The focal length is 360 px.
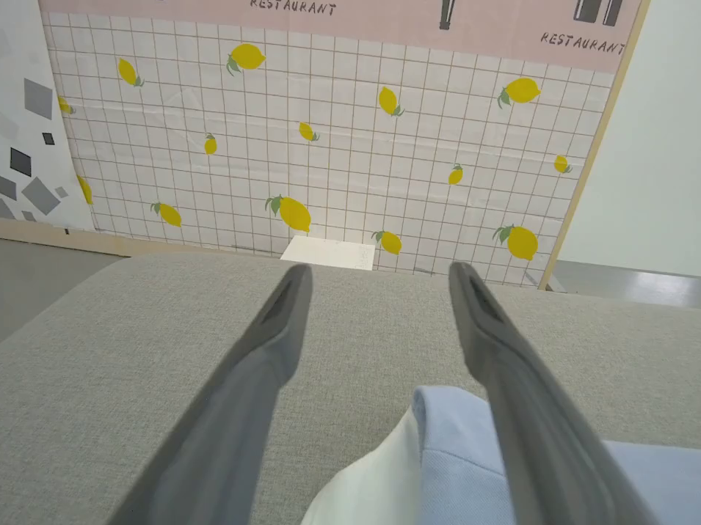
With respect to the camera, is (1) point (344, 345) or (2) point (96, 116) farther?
(2) point (96, 116)

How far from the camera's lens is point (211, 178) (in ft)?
2.995

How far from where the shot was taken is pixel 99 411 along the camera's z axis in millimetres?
250

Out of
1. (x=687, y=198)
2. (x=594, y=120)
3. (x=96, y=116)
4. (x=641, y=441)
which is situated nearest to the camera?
(x=641, y=441)

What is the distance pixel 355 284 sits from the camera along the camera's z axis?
1.343ft

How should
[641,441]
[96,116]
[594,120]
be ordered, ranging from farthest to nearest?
1. [96,116]
2. [594,120]
3. [641,441]

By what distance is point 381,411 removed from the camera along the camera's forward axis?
25.7 centimetres

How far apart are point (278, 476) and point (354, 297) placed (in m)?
0.198

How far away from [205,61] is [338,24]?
11.84 inches

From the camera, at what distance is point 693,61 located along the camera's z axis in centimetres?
78.1

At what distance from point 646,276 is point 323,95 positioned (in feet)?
3.787

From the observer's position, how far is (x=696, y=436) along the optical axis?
248 millimetres

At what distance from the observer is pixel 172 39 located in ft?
2.466

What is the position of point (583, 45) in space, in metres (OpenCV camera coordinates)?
(0.468, -0.438, 0.673)

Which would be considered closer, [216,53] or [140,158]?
[216,53]

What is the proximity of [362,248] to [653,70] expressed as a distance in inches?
33.22

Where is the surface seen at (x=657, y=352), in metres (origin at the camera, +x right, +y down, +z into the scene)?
(0.296, 0.088, 0.329)

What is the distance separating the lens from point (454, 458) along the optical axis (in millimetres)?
211

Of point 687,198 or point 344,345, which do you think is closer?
point 344,345

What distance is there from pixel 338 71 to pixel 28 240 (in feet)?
3.536

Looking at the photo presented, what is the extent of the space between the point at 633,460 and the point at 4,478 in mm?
391

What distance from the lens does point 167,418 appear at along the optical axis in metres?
0.247

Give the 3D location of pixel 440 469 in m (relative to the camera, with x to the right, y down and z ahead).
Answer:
(0.052, 0.120, 0.207)
